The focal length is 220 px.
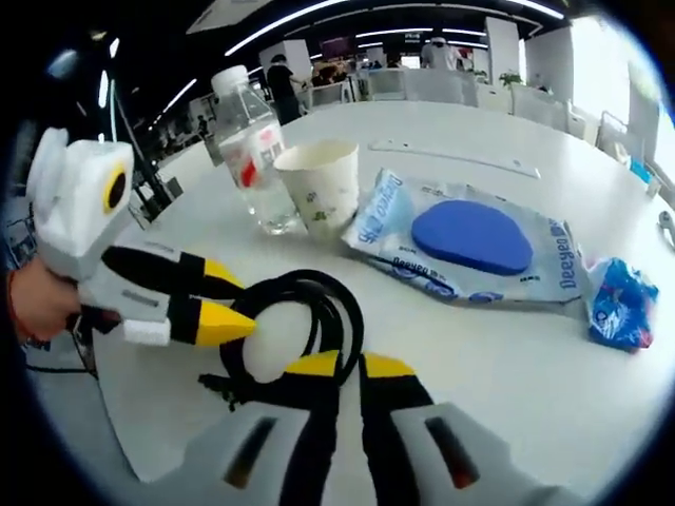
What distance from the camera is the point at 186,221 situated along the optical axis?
1.058ft

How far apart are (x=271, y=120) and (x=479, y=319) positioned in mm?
228

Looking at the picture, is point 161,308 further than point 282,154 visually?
No

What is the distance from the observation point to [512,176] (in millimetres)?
241

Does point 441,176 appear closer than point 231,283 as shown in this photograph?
No

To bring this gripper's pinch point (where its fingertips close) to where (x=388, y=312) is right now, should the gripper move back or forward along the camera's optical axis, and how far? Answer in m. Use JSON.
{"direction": "forward", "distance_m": 0.021}

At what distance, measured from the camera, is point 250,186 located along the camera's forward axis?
0.183 m

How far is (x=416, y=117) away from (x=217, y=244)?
56.0 centimetres

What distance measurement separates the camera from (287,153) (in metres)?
0.183

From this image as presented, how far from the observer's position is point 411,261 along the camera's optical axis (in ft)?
0.534

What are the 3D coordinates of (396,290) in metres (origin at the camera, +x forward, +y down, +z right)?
(0.160, 0.026, 0.036)

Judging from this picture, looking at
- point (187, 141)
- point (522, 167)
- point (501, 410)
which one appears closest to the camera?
point (501, 410)

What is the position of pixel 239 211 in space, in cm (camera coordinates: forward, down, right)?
(29.1, -6.5, -15.6)

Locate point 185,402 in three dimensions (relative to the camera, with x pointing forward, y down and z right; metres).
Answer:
(0.113, 0.120, -0.132)

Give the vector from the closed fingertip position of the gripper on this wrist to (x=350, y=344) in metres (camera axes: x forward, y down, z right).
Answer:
(0.010, 0.003, -0.009)

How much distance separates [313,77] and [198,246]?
2715 millimetres

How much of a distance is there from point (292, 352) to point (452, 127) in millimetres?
539

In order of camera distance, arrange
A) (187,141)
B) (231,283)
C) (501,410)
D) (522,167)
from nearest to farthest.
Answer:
(501,410), (231,283), (522,167), (187,141)

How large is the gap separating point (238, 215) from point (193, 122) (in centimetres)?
582.9

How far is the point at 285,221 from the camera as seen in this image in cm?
22.5

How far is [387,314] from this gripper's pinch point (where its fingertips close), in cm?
3.0

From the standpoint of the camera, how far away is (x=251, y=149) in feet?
0.516

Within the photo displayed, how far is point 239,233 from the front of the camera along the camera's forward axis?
9.91 inches

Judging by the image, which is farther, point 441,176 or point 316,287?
point 441,176

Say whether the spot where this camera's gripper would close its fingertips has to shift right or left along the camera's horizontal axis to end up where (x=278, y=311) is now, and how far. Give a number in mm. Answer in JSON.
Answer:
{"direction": "left", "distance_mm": 65}

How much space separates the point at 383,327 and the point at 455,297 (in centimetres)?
5.6

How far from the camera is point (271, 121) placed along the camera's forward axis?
0.159m
